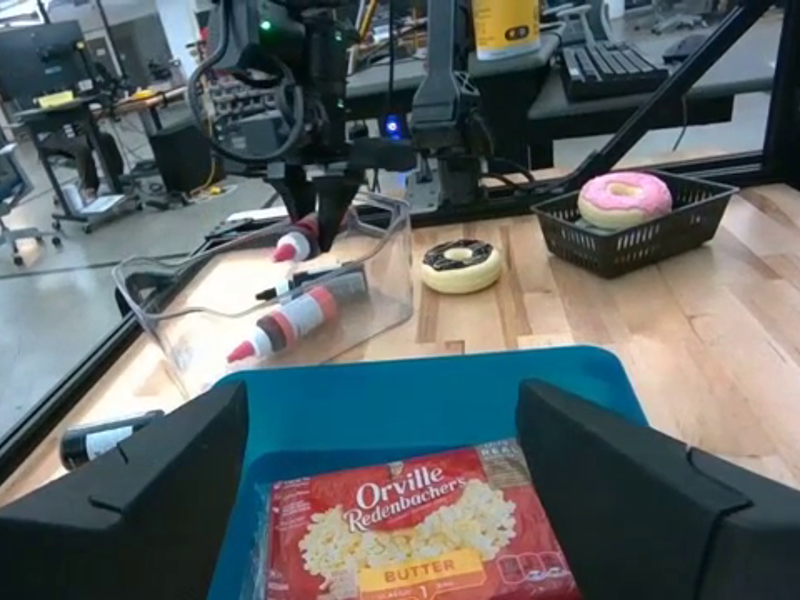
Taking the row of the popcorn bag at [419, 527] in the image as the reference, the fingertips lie above it.
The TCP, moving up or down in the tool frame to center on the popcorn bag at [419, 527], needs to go 15.7cm down.
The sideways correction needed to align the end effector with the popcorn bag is 3.4cm to the right.
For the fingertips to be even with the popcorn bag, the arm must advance 13.6cm.
